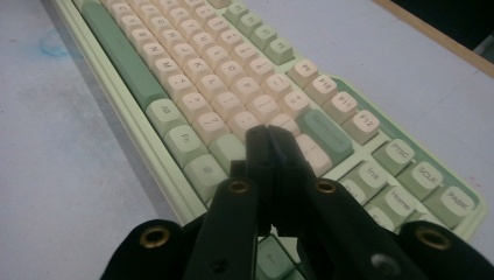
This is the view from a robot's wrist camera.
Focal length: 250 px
> Find the distance between the sage-green Backspace key at column 324, row 132 and the green space bar at column 142, row 84. In centimeters, please. Return JSON.
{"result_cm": 11.7}
> Quick question, how long is the sage-green Backspace key at column 324, row 132, in centimeters? Return JSON.
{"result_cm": 3.6}
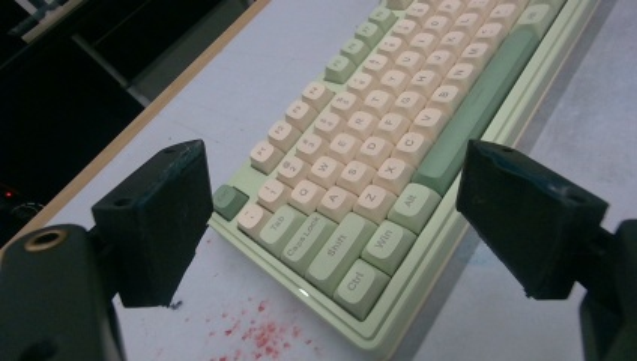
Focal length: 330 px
> Find the distance between the green space bar at column 439, row 169 and the keyboard at column 335, row 203. In centimeters, please. Return JSON.
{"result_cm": 5.5}
